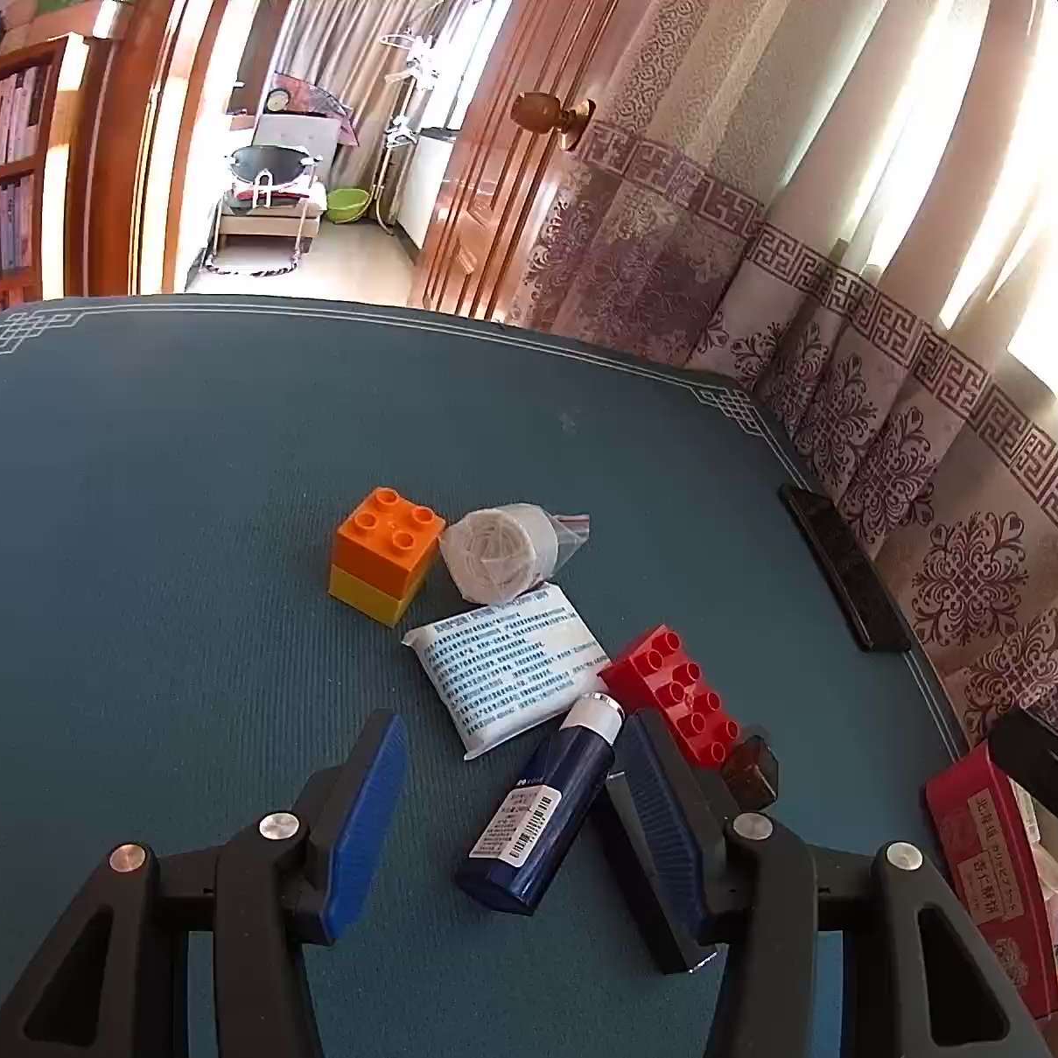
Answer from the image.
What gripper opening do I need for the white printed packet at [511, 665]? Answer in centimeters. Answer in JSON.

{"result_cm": 4.9}

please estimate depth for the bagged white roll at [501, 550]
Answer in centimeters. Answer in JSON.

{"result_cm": 21.0}

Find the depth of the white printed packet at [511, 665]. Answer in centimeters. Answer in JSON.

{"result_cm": 20.0}

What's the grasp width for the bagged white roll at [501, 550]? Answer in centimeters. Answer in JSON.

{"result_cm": 3.5}

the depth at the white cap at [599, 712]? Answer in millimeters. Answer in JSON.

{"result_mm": 191}

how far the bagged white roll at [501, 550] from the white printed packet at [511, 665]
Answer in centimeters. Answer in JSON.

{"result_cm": 4.5}

